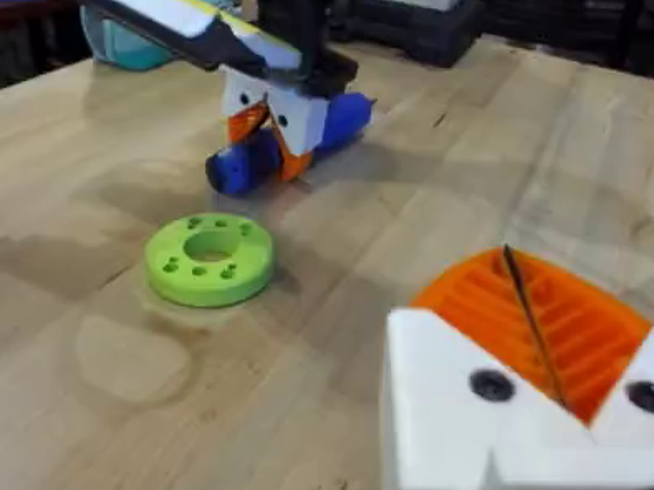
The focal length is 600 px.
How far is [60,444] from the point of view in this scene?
0.322 meters

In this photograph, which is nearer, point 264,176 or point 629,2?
point 264,176

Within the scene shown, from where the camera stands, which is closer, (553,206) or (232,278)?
(232,278)

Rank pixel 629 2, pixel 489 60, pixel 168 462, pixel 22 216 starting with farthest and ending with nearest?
1. pixel 629 2
2. pixel 489 60
3. pixel 22 216
4. pixel 168 462

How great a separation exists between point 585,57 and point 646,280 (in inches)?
52.03

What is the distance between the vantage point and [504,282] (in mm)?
148

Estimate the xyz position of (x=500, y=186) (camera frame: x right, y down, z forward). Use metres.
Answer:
(0.167, -0.056, 0.570)

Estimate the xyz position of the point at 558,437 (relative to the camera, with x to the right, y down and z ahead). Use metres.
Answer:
(0.040, 0.033, 0.102)

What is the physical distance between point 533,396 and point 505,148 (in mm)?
564

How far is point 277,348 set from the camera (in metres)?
0.384

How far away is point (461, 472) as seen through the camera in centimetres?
9.5

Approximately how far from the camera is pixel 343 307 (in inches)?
16.51

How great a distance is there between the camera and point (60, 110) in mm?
632

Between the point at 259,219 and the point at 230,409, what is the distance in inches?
7.55

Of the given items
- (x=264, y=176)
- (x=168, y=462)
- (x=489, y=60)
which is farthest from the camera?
(x=489, y=60)

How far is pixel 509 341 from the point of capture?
0.425ft

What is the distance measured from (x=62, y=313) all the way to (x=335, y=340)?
176mm

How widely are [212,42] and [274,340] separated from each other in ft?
0.629

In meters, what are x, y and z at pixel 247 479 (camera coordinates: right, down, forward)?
(-0.040, 0.119, 0.311)

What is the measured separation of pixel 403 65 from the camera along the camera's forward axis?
0.814 m

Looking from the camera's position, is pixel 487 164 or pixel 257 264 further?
pixel 487 164

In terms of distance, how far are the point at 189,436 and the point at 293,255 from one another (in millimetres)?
170

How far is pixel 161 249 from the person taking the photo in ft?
1.399
